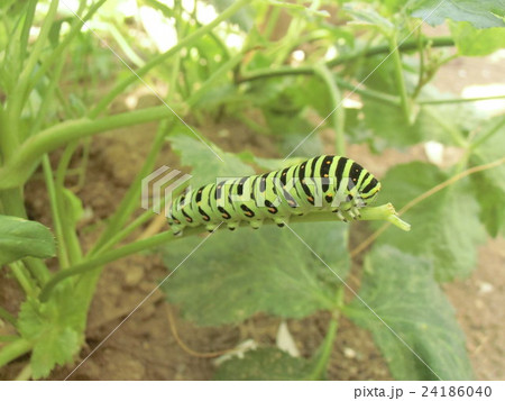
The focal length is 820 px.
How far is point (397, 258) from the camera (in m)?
0.22
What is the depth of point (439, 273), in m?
0.26
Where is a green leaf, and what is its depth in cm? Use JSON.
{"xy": [257, 273], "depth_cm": 21.6}
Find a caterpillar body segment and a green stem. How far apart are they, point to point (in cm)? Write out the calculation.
Caterpillar body segment: at (277, 196), depth ≈ 15.4 cm
Green stem: at (195, 230), depth ≈ 16.8 cm
Difference across the image ≈ 1.8 cm
Depth difference = 16.8 - 15.4 = 1.4 cm
Distance = sqrt(difference across the image^2 + depth difference^2) = sqrt(1.8^2 + 1.4^2) = 2.3 cm
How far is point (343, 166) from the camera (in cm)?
15.1
